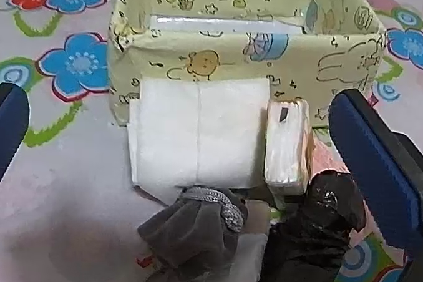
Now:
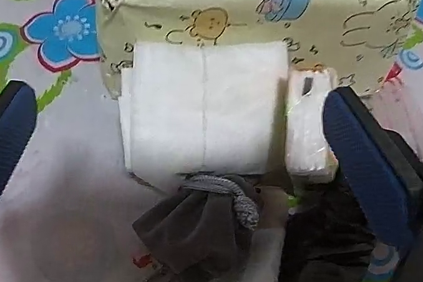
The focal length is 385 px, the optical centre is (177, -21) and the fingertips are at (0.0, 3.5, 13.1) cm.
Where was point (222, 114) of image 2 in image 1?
[213, 138]
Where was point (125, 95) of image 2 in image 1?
[132, 121]
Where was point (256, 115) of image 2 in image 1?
[242, 138]
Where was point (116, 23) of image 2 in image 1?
[125, 61]
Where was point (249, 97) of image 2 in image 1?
[237, 124]
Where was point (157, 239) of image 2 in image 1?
[158, 239]
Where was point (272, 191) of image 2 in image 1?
[256, 203]
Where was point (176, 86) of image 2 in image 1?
[176, 114]
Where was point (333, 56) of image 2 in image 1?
[309, 90]
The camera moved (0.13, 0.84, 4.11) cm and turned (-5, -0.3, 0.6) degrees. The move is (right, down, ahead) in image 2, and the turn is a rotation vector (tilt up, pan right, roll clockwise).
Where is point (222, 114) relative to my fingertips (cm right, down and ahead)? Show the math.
In image 1: (213, 138)
Lens distortion: too large to triangulate
Estimated depth ≈ 18.0 cm
Right of the camera ≈ 2.2 cm
Down from the camera ≈ 6.6 cm
Offset = (right, down, depth) − fingertips = (2.2, 6.6, 18.0) − (0.0, 3.5, 13.1) = (2.2, 3.1, 4.9) cm
Would the fingertips close on that exact spot? no
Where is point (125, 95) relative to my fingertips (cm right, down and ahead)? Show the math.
In image 1: (132, 121)
Lens distortion: too large to triangulate
Estimated depth ≈ 18.6 cm
Right of the camera ≈ -2.6 cm
Down from the camera ≈ 5.8 cm
Offset = (right, down, depth) − fingertips = (-2.6, 5.8, 18.6) − (0.0, 3.5, 13.1) = (-2.6, 2.3, 5.5) cm
Would the fingertips close on that exact spot? no
